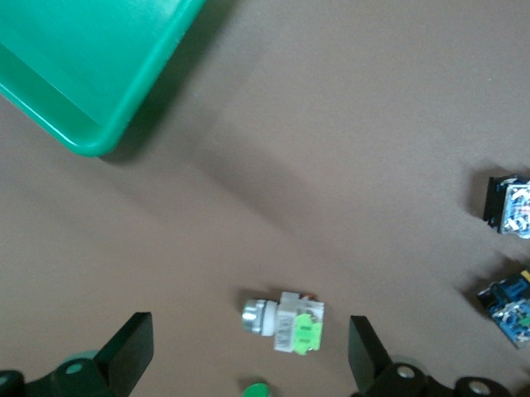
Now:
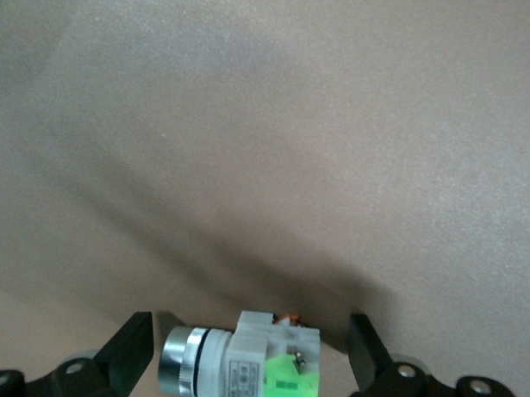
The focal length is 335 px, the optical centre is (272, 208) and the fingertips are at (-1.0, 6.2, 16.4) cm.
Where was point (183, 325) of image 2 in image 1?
[253, 298]
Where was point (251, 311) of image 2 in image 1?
[288, 292]
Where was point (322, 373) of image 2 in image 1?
[324, 325]
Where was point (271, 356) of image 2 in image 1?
[298, 314]
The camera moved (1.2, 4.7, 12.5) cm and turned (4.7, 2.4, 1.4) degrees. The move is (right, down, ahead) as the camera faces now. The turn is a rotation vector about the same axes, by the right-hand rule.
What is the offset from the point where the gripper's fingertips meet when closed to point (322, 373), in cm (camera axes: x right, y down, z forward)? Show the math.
In image 1: (324, 325)
Lens distortion: small
Without the rotation = (324, 325) rotated by (-4.7, -2.4, -1.4) degrees = (314, 355)
Shift in y = 355 - 373 = -18 px
Pixels from centre = 355 - 208 = 147 px
Depth = (focal length · move down - pixels from centre · move ahead) / shift = (335 · 4.7 - 147 · 12.5) / (-18) = (1574.5 - 1837.5) / (-18) = -263 / (-18) = 14.6 cm
Right of the camera = (x - centre x) · depth / focal length = (322 - 272) · 14.6 / 335 = 2.2 cm
Down from the camera = (y - centre y) · depth / focal length = (373 - 208) · 14.6 / 335 = 7.2 cm
Offset = (right, down, depth) - fingertips = (2.2, 7.2, 14.6) - (-1.0, 6.2, 16.4) = (3.2, 1.0, -1.8) cm
Between the fingers? maybe
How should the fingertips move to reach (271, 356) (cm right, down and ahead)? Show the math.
In image 1: (298, 314)
Lens distortion: small, but there's too little parallax to triangulate reliably
Depth ≈ 12.2 cm
Right of the camera = (x - centre x) · depth / focal length = (271 - 272) · 12.2 / 335 = 0.0 cm
Down from the camera = (y - centre y) · depth / focal length = (356 - 208) · 12.2 / 335 = 5.4 cm
Offset = (right, down, depth) - fingertips = (0.0, 5.4, 12.2) - (-1.0, 6.2, 16.4) = (1.0, -0.8, -4.2) cm
Between the fingers? maybe
